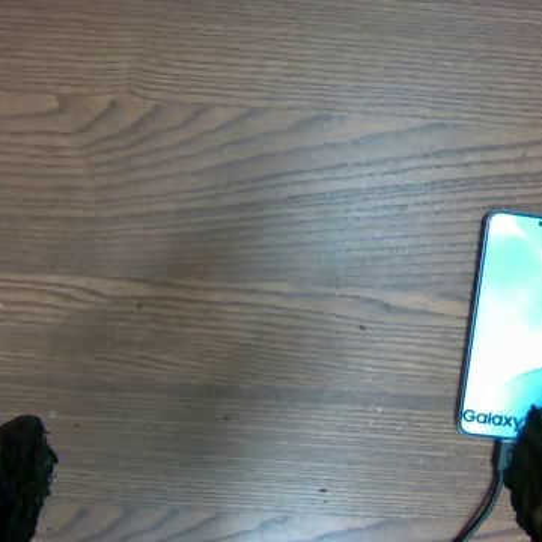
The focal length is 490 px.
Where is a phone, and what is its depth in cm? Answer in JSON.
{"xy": [536, 247], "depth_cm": 33.8}
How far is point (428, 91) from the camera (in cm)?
34.1
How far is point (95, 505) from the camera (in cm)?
34.7
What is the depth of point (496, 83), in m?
0.342
